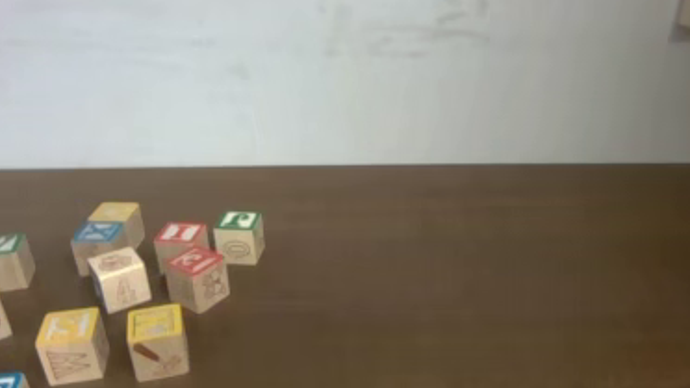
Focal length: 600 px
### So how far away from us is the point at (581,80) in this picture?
60.3 centimeters

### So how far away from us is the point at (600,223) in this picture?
52.0 centimeters

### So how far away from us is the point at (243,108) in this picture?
61.2 centimeters

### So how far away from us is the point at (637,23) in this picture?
58.0 centimeters

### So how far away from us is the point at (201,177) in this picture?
61.5 centimeters

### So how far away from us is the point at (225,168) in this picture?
63.4 centimeters

